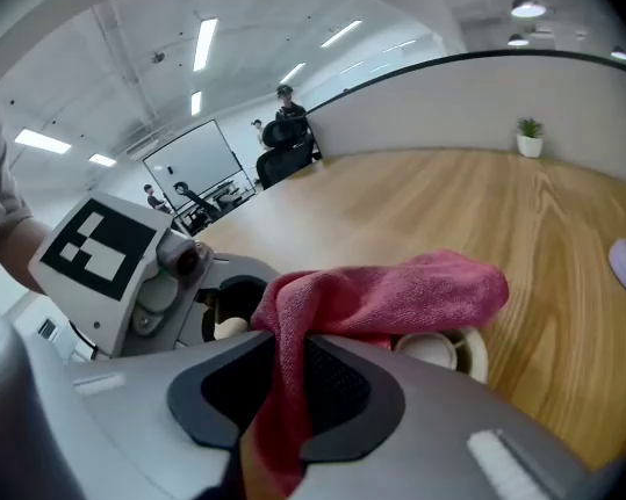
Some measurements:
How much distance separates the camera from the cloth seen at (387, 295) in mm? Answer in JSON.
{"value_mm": 114}
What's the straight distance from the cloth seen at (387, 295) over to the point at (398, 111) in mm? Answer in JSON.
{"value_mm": 620}
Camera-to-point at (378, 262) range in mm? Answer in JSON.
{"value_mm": 197}
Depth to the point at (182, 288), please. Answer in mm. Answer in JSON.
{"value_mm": 102}
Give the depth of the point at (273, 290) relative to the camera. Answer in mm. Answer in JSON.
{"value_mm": 117}
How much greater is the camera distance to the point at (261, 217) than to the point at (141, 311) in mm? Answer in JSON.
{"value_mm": 398}
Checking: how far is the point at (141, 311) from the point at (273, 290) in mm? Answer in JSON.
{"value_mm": 88}
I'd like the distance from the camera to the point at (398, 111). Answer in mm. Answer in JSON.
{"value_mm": 450}
